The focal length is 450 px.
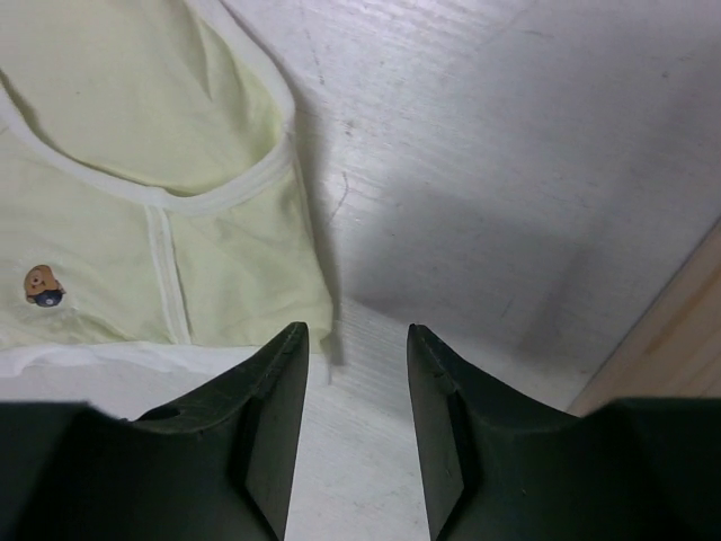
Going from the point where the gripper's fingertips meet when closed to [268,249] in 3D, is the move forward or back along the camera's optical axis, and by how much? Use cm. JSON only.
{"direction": "forward", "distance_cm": 2.2}

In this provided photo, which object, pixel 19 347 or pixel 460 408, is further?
pixel 19 347

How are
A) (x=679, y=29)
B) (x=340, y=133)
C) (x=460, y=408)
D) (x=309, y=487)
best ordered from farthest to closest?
(x=309, y=487) → (x=340, y=133) → (x=679, y=29) → (x=460, y=408)

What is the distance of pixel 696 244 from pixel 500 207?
2.18 inches

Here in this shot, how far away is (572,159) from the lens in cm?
12.6

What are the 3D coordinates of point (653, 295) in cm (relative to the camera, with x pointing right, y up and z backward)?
(9.1, -0.8, -13.5)

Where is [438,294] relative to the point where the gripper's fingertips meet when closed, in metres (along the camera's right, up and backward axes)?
(0.031, 0.010, -0.008)

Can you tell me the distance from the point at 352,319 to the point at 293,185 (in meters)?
0.056

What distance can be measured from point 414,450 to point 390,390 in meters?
0.032

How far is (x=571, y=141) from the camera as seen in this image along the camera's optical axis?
0.125 m

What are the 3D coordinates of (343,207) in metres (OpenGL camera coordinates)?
(-0.005, 0.021, -0.155)

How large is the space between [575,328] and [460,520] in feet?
0.311

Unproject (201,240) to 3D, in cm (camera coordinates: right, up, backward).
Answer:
(-6.4, 1.2, -18.0)

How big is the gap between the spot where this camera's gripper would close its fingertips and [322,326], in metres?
0.032

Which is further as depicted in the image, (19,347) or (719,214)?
(19,347)

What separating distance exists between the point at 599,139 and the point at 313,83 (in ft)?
0.283

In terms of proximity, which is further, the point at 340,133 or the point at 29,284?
the point at 29,284

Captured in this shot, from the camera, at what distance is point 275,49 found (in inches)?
5.48

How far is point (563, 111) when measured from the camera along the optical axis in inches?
4.81

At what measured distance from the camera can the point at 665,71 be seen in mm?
112

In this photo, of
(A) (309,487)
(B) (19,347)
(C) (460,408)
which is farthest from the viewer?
(B) (19,347)

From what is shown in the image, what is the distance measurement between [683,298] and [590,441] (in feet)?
0.366

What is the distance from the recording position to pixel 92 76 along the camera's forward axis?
0.163 meters

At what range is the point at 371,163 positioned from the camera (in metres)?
0.145

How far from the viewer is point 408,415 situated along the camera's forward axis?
185mm

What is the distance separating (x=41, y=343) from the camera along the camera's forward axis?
0.802 feet

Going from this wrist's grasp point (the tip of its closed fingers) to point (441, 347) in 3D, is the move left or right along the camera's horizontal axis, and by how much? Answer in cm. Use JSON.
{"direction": "right", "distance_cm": 2.4}
